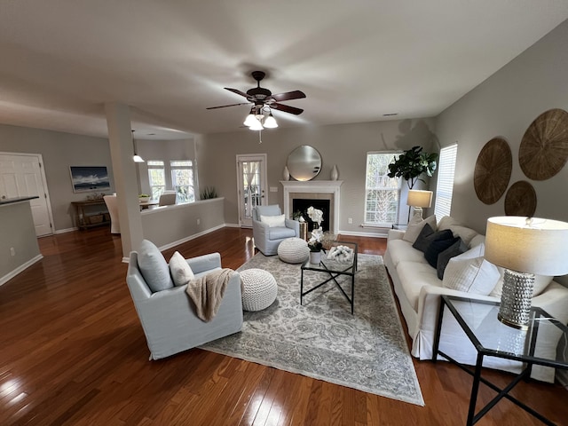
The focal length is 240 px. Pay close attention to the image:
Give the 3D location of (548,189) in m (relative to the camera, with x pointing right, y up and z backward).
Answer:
(2.10, 0.19, -1.87)

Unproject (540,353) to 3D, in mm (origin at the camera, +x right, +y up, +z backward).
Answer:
(1445, -794, -1332)

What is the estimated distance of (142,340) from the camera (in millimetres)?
2209

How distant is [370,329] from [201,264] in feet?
6.11

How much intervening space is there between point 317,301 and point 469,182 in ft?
8.43

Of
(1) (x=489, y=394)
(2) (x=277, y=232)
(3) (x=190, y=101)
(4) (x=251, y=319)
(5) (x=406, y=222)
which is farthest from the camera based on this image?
(5) (x=406, y=222)

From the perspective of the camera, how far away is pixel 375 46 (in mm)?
2080

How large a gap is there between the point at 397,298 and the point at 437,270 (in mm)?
690

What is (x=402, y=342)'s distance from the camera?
2127mm

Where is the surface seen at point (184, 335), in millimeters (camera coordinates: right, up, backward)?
(-844, -1039, -1995)

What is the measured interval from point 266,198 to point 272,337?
4397 mm

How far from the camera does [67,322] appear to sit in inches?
97.3

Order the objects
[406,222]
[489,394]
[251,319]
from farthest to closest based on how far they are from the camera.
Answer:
[406,222] → [251,319] → [489,394]

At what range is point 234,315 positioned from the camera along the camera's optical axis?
2.19 metres

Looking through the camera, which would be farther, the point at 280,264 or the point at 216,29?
the point at 280,264

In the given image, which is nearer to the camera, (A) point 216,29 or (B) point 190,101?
(A) point 216,29

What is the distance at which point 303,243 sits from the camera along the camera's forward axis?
3908 mm

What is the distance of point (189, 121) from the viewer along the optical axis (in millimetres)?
4875

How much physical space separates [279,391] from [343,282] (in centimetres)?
176

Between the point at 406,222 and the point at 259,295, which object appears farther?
the point at 406,222

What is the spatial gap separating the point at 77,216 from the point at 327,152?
703cm

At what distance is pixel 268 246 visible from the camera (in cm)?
423

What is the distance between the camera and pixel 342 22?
69.0 inches
